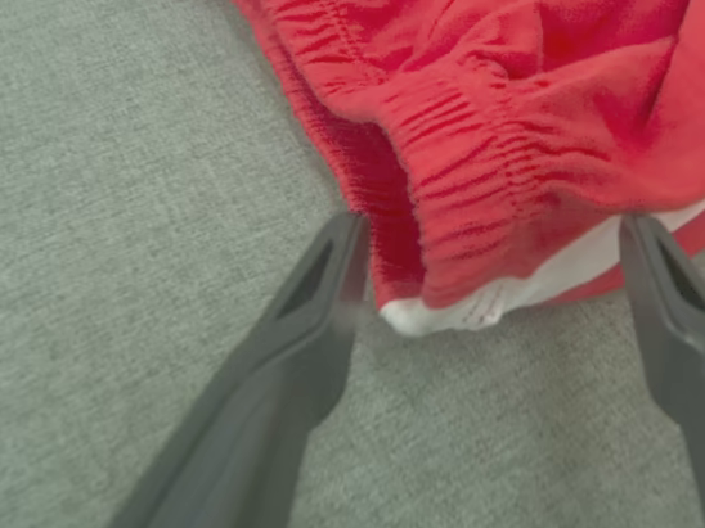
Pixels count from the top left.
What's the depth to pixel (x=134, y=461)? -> about 125 mm
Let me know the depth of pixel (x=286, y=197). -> about 151 mm
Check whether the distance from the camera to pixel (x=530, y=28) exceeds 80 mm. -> yes
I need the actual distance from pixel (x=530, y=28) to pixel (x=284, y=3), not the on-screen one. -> about 61 mm
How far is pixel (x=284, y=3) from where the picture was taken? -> about 153 mm
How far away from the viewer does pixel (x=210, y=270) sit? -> about 143 mm
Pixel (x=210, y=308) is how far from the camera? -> about 138 mm
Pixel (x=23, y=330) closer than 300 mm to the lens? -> yes
